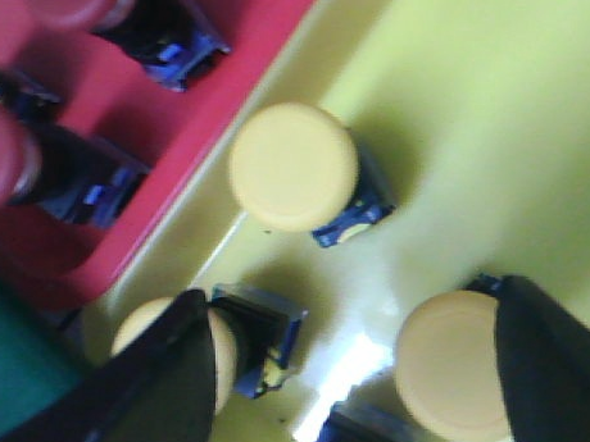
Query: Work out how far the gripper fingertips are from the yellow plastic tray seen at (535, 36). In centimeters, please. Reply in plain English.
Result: It measures 16.8 centimeters.
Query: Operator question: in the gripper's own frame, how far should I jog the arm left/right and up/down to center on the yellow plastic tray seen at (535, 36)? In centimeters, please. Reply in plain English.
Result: Move the gripper 6.9 centimeters right and 2.9 centimeters up.
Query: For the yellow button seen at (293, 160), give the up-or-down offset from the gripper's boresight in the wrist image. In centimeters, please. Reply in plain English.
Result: Nudge it 0.6 centimeters up.
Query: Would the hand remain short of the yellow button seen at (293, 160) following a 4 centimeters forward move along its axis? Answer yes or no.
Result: yes
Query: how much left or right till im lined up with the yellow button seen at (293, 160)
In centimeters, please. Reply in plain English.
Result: I'd say 1.9 centimeters left.
